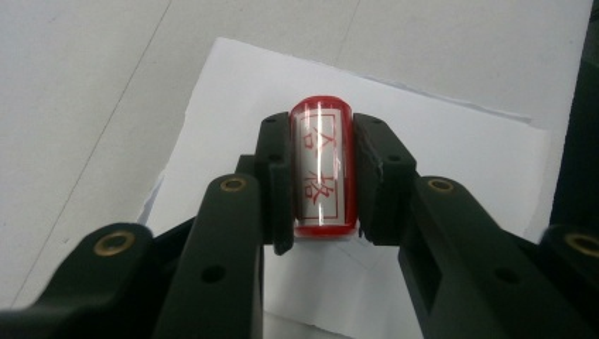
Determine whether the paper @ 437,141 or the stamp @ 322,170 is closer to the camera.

The stamp.

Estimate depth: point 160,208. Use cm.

13.3 centimetres.

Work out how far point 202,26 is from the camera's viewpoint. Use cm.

15.4 centimetres.

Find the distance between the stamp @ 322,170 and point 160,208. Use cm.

7.6 centimetres.

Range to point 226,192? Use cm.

7.7 centimetres.

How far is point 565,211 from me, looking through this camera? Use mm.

134 millimetres.

